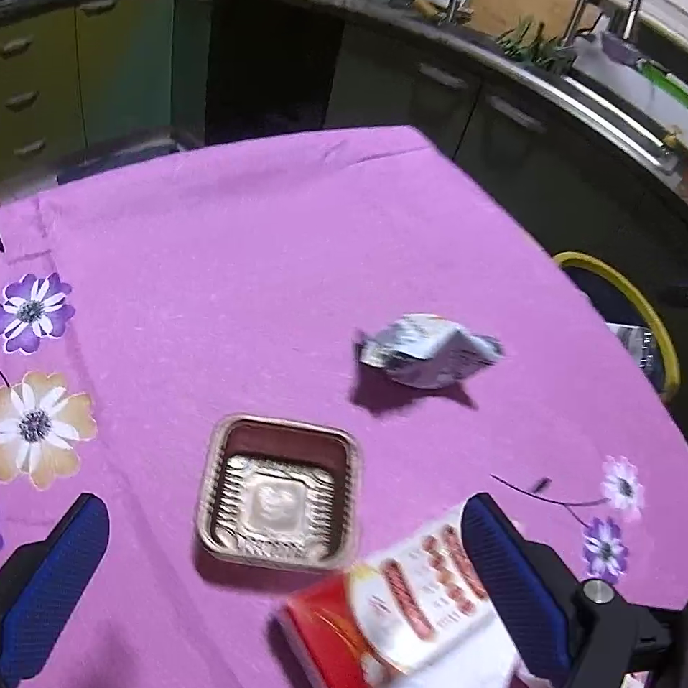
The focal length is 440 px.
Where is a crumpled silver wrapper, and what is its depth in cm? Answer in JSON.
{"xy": [425, 350], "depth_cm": 23.2}
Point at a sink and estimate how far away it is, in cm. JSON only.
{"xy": [620, 120], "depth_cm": 71.8}
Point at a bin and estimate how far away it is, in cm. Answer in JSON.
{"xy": [640, 331], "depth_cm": 43.8}
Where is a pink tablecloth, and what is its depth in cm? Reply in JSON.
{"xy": [217, 281], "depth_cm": 29.1}
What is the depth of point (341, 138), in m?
0.399
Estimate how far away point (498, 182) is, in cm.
78.8
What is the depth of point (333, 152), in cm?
38.7
